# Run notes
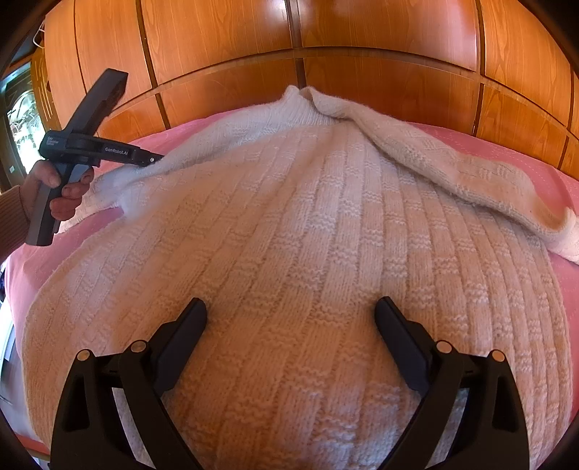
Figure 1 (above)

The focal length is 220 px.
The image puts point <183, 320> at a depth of 8.5 cm.
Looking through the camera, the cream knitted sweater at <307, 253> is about 12.5 cm away.
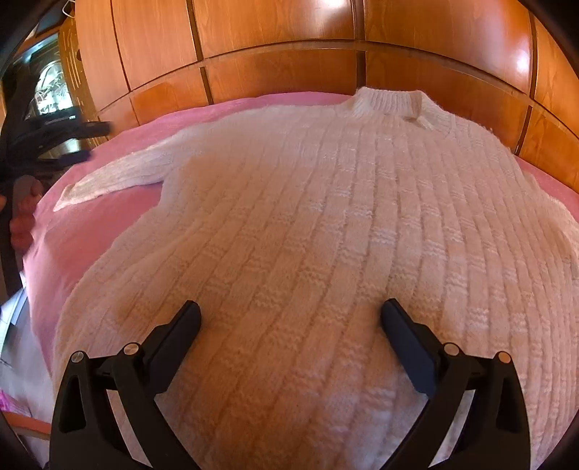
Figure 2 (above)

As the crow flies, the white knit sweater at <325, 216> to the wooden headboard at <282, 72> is 43.8 cm.
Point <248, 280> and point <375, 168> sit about 13.8 cm from each other.
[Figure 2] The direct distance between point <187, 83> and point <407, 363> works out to 72.3 cm.
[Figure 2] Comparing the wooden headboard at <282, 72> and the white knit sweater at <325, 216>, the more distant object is the wooden headboard.
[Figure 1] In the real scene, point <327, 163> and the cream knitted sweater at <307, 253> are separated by 9.0 cm, point to point.
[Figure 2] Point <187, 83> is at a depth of 46.5 cm.
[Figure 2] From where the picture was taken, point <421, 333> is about 7.1 cm away.
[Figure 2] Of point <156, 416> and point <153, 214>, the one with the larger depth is point <153, 214>.
